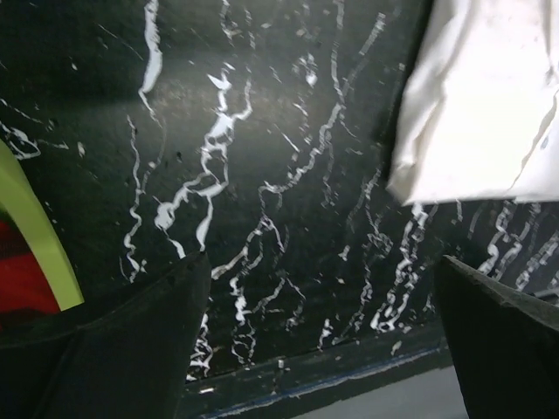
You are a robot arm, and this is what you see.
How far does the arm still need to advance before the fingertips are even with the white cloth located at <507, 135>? approximately 17 cm
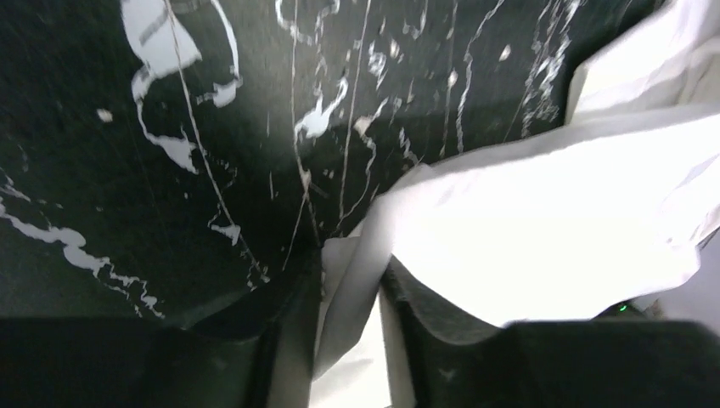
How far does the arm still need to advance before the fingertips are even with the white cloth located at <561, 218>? approximately 5 cm
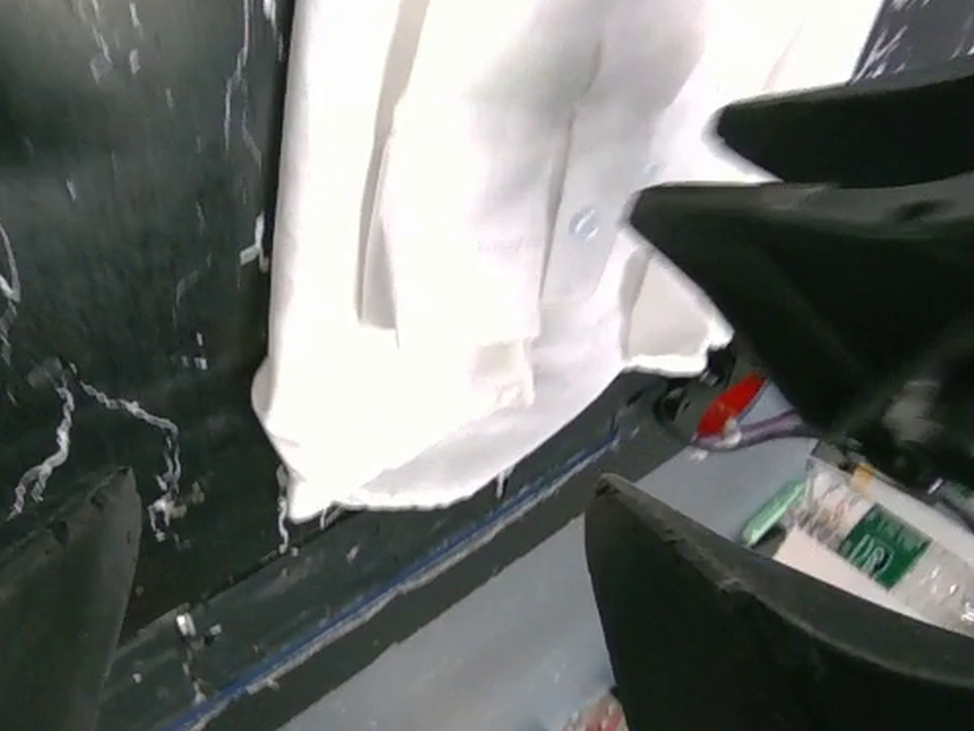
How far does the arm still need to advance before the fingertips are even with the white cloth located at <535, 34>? approximately 13 cm
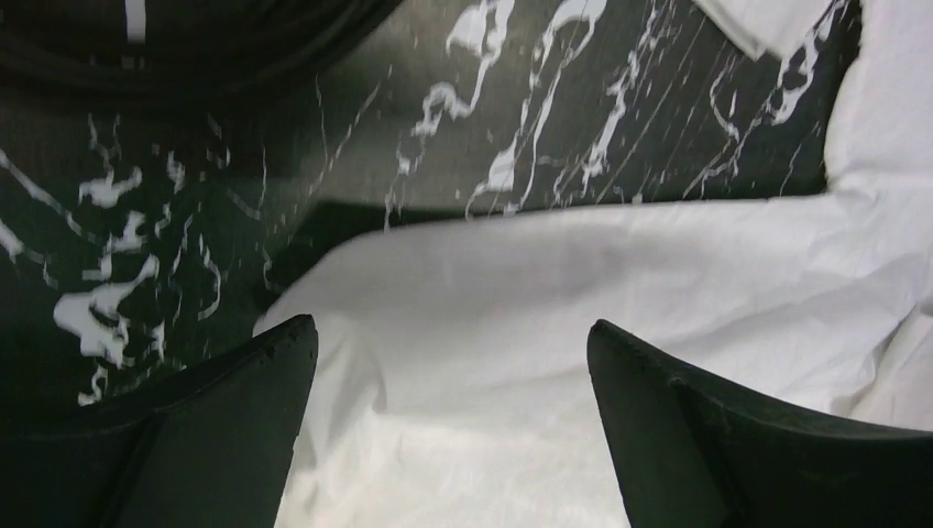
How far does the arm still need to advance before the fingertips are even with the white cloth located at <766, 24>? approximately 14 cm
